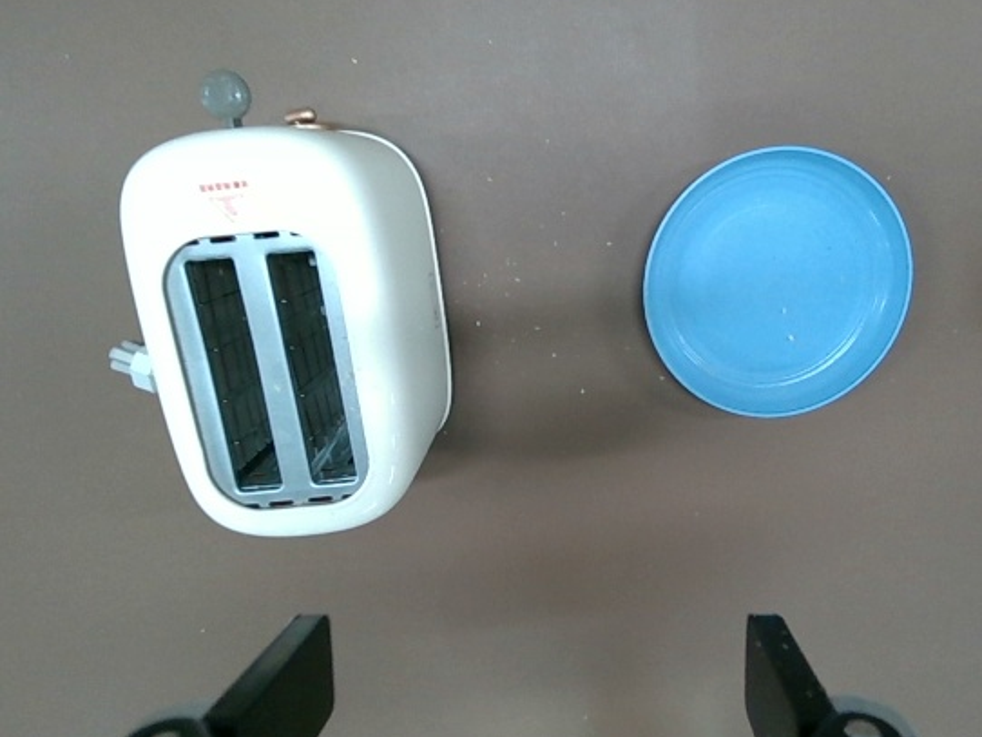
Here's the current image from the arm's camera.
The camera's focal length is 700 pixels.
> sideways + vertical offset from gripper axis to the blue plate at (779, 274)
155 millimeters right / 98 millimeters up.
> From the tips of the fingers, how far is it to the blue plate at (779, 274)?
416 millimeters.
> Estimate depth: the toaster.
382 millimeters.
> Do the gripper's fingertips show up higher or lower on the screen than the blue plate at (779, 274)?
Lower.
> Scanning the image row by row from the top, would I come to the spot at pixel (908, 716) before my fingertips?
No.
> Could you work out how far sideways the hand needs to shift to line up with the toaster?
150 millimeters left.
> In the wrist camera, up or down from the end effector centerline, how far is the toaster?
48 millimeters up.
